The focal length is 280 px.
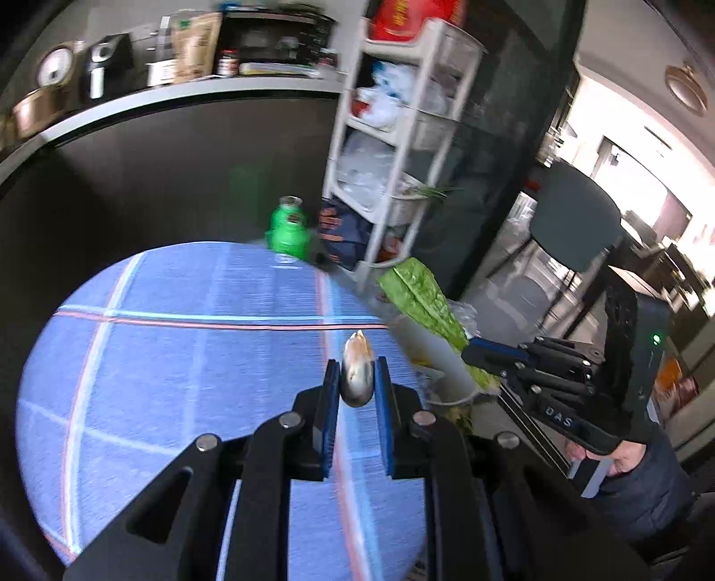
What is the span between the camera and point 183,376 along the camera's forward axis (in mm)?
236

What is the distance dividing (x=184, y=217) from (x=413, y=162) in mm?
895

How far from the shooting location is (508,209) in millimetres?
756

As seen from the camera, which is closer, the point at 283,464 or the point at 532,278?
the point at 283,464

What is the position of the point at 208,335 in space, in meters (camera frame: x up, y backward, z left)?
(-0.044, -0.278, 0.169)

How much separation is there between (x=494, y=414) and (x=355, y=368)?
1.042m

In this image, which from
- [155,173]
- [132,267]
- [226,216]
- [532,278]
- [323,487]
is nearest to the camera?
[323,487]

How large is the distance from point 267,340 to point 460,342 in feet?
0.661

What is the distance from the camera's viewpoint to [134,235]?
0.772 meters

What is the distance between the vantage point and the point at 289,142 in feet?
3.143

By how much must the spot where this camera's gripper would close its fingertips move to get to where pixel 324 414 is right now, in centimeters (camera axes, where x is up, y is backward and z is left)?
(-0.3, 4.8, 1.1)

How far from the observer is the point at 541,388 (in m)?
0.141

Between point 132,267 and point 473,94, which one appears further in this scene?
point 473,94

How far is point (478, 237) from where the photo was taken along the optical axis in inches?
33.08

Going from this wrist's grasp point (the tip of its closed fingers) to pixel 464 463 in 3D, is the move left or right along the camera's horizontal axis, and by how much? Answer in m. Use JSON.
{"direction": "right", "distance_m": 0.027}

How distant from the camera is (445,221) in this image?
3.011ft

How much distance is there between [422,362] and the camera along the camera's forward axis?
59.6 cm

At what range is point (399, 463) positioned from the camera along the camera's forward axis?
0.214 ft

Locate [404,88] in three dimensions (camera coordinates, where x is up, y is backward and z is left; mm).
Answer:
(596, -613, -132)

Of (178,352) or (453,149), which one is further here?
(453,149)

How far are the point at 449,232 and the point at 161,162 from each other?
3.475 feet

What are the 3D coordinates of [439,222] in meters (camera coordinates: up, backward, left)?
(0.270, -0.940, -0.296)

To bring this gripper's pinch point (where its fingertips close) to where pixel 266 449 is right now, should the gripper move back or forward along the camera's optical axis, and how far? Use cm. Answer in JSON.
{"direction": "back", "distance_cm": 6.7}

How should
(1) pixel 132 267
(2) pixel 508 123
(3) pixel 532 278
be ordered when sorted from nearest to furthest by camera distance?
(1) pixel 132 267, (2) pixel 508 123, (3) pixel 532 278

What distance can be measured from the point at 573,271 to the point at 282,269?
56.75 inches

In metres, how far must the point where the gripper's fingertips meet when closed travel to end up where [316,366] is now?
0.165

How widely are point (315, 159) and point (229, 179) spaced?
1.269 ft
